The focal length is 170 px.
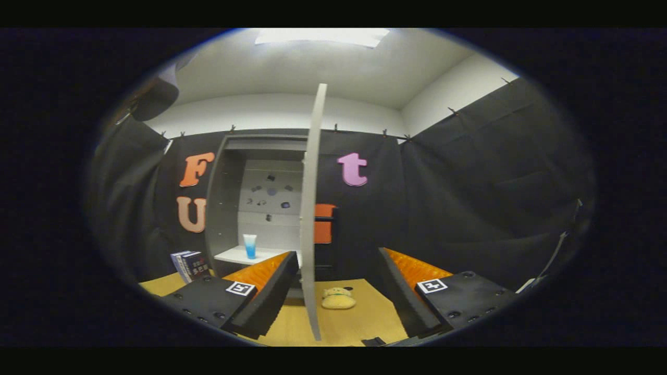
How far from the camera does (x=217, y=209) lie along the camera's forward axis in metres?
0.622

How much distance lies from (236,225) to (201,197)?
1.339 ft

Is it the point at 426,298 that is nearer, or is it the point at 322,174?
the point at 426,298

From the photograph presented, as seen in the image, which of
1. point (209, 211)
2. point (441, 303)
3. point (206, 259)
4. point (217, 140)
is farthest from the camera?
point (217, 140)

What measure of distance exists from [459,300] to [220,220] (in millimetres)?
846

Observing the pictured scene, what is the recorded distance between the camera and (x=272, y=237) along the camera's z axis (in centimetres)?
87.1

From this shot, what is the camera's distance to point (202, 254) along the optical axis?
771mm

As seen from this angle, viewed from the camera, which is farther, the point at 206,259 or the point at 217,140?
the point at 217,140

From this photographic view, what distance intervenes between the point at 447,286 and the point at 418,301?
0.068ft

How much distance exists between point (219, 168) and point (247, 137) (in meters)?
0.206

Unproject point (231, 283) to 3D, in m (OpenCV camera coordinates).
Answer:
(-0.062, 0.060, 0.072)

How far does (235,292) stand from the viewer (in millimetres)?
65

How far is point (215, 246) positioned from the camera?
1.868ft

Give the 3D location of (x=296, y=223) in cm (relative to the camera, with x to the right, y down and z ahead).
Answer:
(-23.4, 18.6, 92.6)

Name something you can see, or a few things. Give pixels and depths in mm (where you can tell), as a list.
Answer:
- grey cabinet (229, 203): 742 mm
- wooden table (364, 323)
- small blue cup (250, 246)
- small yellow plush toy (338, 298)

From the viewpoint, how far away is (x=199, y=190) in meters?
0.890

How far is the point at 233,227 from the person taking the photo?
2.530 ft

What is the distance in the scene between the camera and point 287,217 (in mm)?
923
